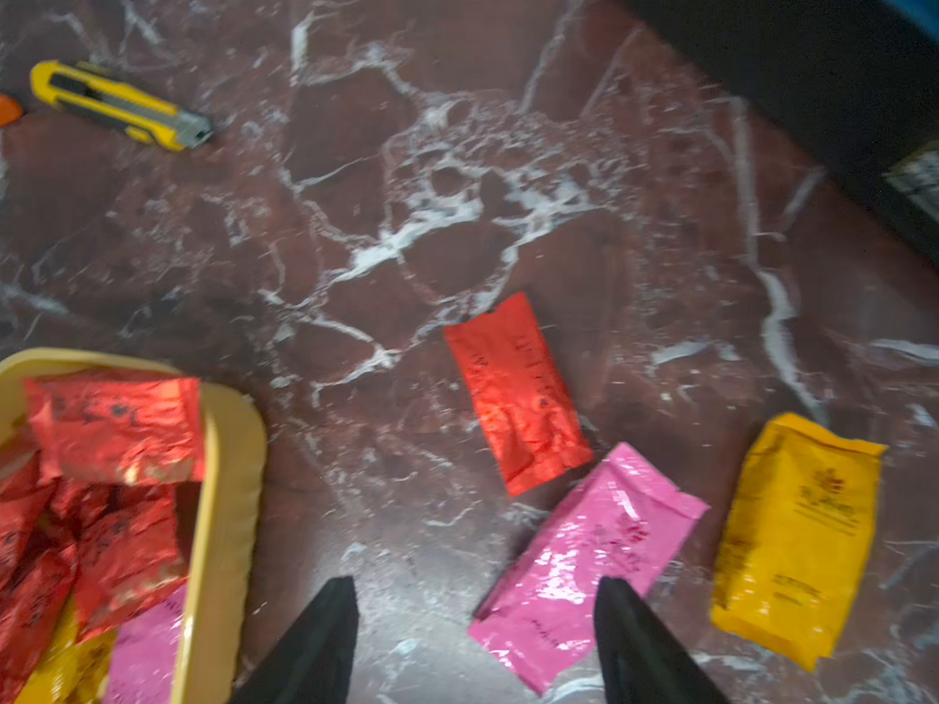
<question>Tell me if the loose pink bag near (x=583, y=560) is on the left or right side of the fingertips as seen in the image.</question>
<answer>right</answer>
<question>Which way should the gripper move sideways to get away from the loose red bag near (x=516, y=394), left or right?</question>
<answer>left</answer>
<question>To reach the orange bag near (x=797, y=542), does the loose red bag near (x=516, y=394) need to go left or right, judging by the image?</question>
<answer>right</answer>
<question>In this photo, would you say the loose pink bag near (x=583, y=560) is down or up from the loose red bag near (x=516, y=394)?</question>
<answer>down</answer>
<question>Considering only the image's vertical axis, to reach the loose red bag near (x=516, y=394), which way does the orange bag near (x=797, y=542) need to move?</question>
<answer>up</answer>
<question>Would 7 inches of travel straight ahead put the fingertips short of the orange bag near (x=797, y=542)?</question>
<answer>no</answer>
